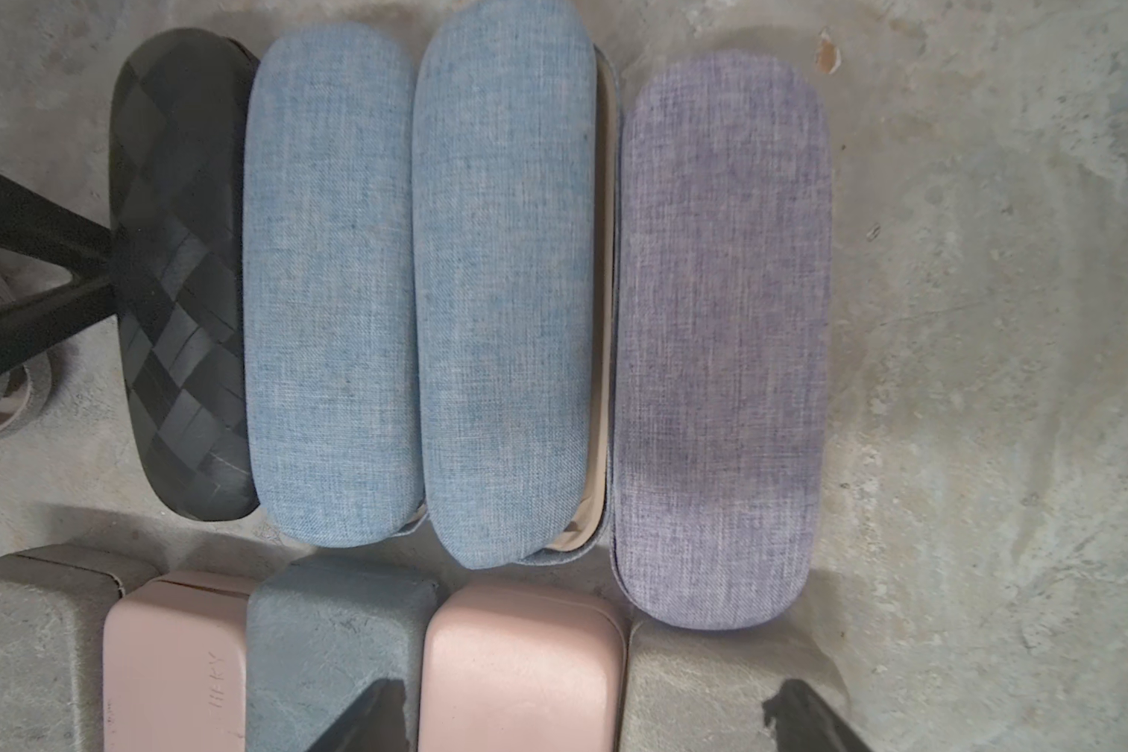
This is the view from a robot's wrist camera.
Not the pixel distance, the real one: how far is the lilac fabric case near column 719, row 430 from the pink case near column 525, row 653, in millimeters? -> 96 mm.
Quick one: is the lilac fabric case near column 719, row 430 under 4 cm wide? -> No.
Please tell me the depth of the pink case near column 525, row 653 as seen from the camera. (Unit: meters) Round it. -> 0.17 m.
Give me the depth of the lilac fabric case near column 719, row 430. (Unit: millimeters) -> 145 mm.
